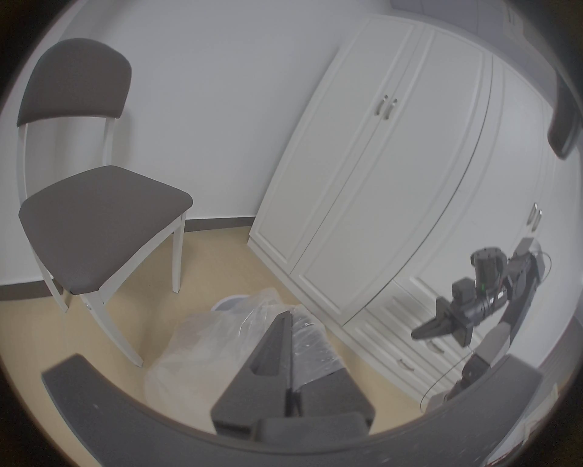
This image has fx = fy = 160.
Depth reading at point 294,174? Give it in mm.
793 mm
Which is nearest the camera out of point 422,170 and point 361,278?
point 422,170
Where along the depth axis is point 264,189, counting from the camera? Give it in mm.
1170 mm
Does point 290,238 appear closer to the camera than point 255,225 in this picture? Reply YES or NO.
YES
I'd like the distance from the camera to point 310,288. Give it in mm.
808 mm
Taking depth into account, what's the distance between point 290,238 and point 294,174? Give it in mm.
345 mm
